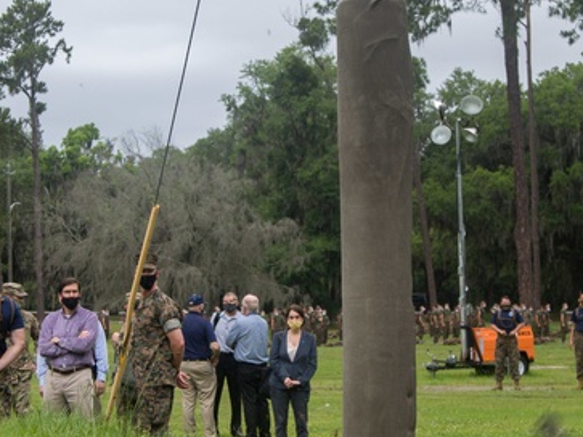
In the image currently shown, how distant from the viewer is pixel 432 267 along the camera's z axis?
259ft

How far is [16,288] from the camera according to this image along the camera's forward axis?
46.8 ft

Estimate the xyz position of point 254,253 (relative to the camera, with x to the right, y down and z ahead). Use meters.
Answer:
(-1.94, 1.80, 68.75)

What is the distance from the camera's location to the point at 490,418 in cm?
2214

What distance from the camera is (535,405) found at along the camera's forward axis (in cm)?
2518

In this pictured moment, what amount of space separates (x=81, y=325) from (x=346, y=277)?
6.32 m

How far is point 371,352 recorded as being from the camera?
7.59 metres

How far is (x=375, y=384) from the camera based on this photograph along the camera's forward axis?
7.58 m

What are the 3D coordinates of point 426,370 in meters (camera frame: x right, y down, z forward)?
(3.85, 4.34, 37.85)

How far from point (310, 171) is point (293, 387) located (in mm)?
61709

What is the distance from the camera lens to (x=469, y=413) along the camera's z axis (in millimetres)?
23306

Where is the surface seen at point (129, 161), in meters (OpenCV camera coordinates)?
(-9.30, -3.27, 75.22)

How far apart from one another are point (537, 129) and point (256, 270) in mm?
20611

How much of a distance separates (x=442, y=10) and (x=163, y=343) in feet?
147

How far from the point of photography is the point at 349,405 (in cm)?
766

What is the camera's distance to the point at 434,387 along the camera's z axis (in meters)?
31.5
